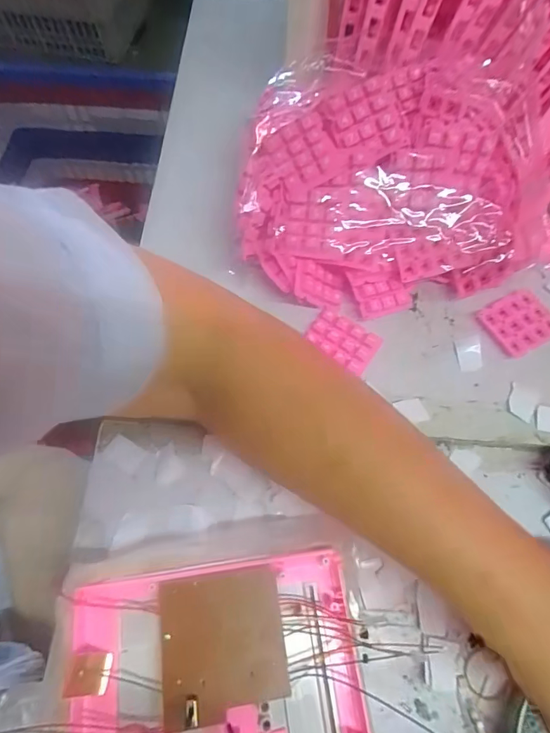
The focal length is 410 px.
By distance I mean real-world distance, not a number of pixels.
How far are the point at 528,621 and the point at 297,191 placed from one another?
30.8 cm

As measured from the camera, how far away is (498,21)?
1.092 ft

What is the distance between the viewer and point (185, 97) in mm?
766

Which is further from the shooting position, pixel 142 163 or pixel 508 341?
pixel 142 163

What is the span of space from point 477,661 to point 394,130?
0.387 metres

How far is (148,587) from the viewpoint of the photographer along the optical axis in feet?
0.840

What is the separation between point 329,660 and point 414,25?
0.481 meters

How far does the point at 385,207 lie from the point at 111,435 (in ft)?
0.934

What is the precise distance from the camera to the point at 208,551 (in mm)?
272

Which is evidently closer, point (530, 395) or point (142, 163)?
point (530, 395)

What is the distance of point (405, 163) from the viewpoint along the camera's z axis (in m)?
0.322

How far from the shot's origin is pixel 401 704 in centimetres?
27.3

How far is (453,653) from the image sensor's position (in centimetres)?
28.0

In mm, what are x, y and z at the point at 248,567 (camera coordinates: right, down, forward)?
(-17, 127, 263)

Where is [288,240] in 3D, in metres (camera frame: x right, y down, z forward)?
(0.011, -0.102, 0.331)

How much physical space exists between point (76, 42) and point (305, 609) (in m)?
1.946

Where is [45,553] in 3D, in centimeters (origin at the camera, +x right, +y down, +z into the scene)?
(-19.2, 15.6, 34.6)

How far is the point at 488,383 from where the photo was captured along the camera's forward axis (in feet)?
1.142

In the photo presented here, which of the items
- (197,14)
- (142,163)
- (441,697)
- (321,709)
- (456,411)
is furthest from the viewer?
(142,163)

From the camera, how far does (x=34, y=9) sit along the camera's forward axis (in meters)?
1.403

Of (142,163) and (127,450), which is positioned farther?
(142,163)

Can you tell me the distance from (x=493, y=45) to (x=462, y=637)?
457 millimetres

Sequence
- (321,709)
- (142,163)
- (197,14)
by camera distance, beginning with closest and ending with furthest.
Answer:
(321,709) < (197,14) < (142,163)
